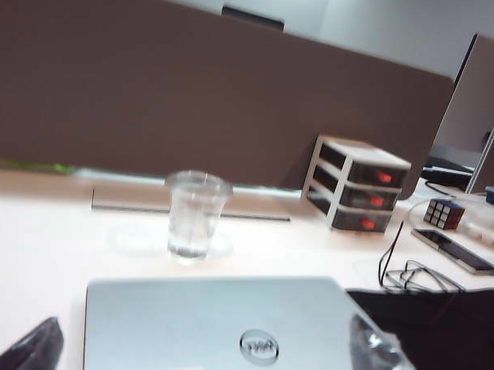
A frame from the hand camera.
right or left: the cup position relative to gripper in the photo?
left
Answer down or up: on screen, which way is the laptop from the cup?
down
